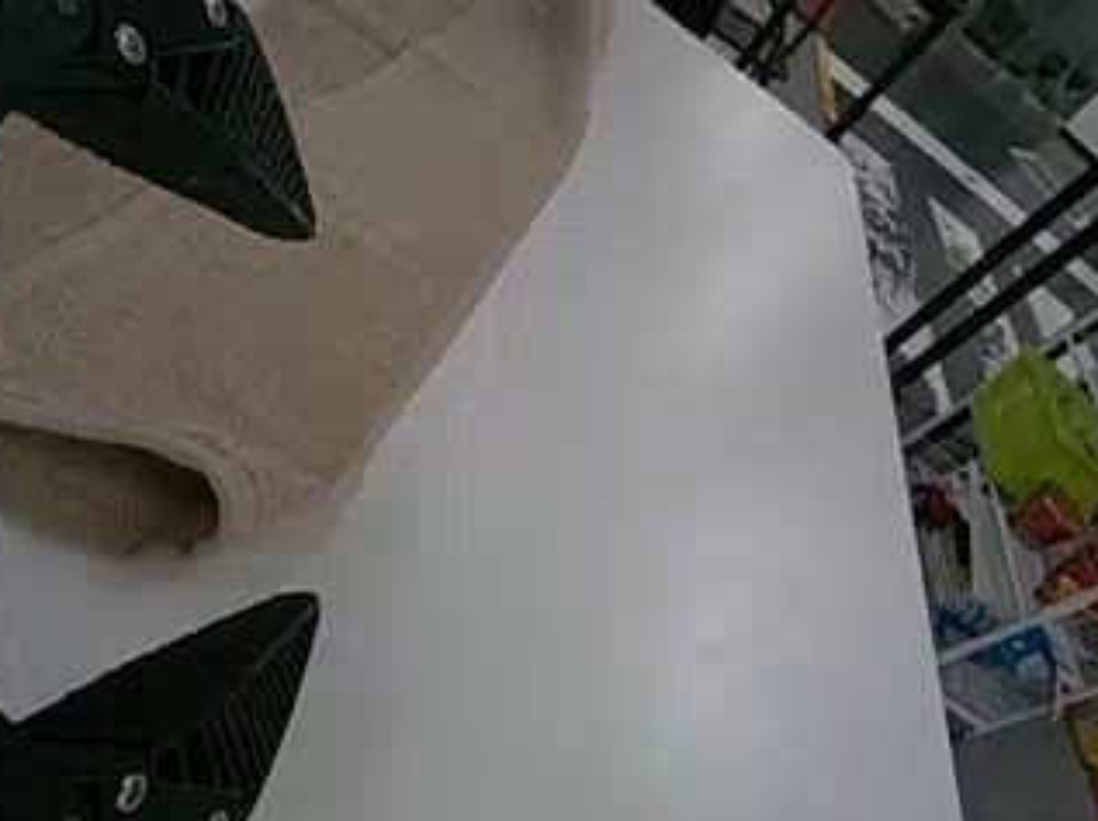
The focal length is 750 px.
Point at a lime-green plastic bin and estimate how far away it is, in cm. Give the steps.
Pixel: (1044, 438)
Edge pixels: (1002, 369), (1089, 519)
Apparent size = sqrt((1089 - 1002)^2 + (519 - 369)^2) = 173 px
Physical size: about 39.5 cm
Depth = focal length * physical size / apparent size = 750 * 39.5 / 173 = 171.2 cm
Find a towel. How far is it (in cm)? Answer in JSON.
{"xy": [213, 355], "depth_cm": 30.1}
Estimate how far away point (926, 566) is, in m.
1.92
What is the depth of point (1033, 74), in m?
8.37
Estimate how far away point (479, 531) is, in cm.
32.9
